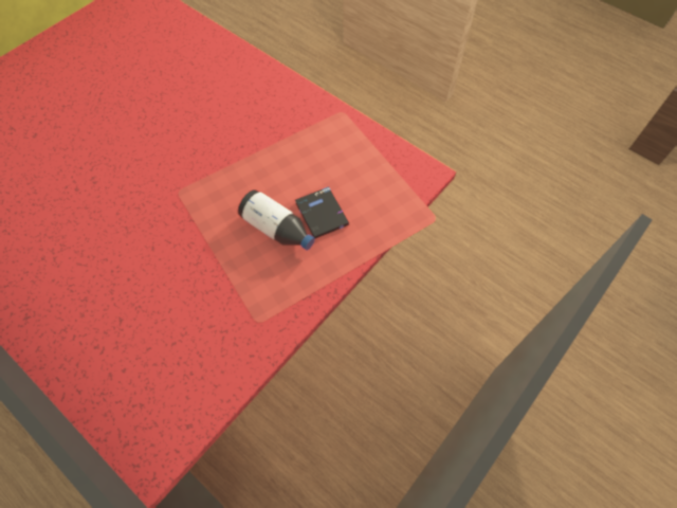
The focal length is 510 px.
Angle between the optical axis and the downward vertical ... 29°
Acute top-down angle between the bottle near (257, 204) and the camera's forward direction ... 53°
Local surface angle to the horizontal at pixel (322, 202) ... 0°
